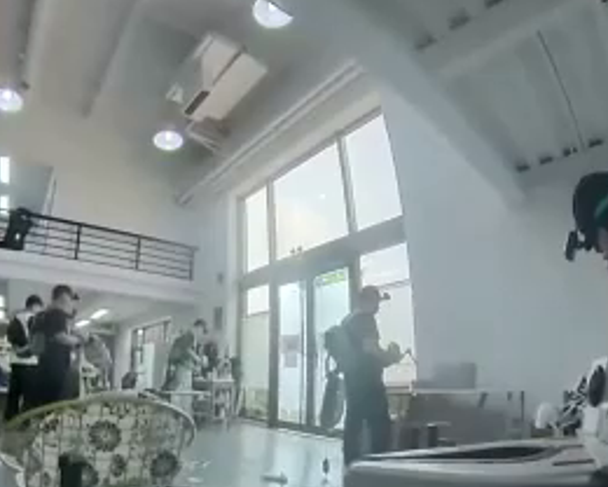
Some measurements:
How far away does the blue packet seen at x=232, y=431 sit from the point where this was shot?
I don't see any blue packet in this image.
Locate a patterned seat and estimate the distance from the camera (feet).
x=99, y=446, 1.8 ft
